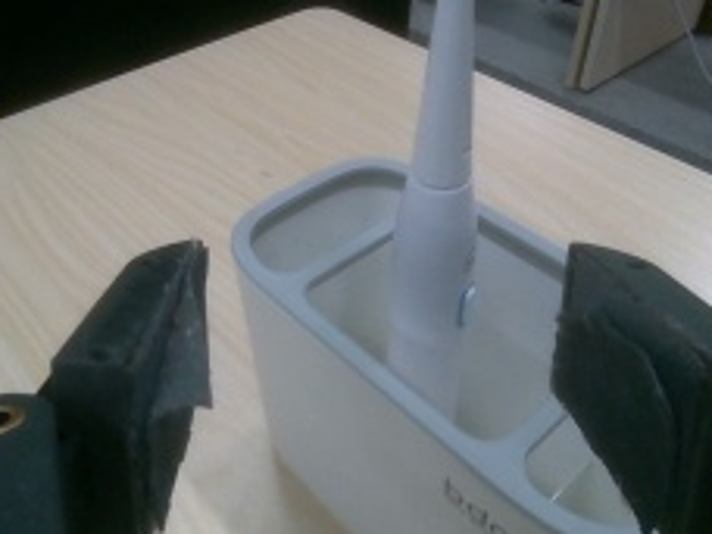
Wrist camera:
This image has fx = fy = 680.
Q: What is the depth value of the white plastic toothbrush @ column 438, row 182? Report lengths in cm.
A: 17.2
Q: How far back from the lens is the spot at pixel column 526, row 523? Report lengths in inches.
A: 6.0
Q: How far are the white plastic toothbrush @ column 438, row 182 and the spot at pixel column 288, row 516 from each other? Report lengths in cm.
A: 15.8
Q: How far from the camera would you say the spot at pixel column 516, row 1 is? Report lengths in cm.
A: 216.5
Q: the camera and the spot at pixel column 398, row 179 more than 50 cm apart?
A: no
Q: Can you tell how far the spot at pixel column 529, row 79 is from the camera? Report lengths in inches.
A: 71.4
